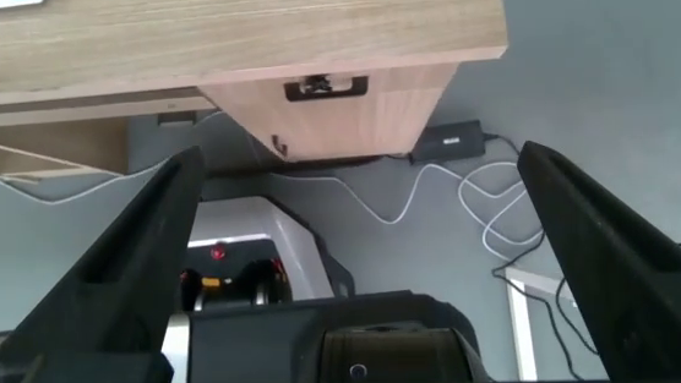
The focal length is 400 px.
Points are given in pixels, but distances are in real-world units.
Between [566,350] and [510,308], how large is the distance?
180 mm

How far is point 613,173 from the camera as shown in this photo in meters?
1.186

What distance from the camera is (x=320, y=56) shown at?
0.434 meters

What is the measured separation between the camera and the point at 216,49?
16.94 inches

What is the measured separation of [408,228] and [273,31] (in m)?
0.821

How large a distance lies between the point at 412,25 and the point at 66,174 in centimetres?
111.6

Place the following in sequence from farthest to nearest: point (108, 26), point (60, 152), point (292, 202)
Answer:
point (292, 202)
point (60, 152)
point (108, 26)

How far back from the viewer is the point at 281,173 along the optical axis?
116.9 cm

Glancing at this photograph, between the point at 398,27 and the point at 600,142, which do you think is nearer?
the point at 398,27

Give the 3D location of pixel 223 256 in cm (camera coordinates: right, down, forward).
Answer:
(-26.6, 14.7, 91.0)

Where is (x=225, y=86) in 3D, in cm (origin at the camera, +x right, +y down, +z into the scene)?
(-14.9, -13.8, 51.3)

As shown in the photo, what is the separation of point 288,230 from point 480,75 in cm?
77.6

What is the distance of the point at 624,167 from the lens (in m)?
1.186

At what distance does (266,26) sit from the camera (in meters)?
0.433

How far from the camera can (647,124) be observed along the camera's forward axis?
47.01 inches

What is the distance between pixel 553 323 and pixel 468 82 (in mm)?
722

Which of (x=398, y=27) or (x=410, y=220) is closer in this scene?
(x=398, y=27)

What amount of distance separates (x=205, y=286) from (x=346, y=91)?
63.5 cm

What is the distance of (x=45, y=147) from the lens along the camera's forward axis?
0.905 metres

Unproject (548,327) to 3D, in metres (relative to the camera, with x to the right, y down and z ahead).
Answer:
(0.563, 0.368, 1.111)

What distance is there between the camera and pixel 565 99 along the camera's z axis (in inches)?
47.34

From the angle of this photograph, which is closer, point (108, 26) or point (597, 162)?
point (108, 26)

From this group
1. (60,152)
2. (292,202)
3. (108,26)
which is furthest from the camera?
(292,202)
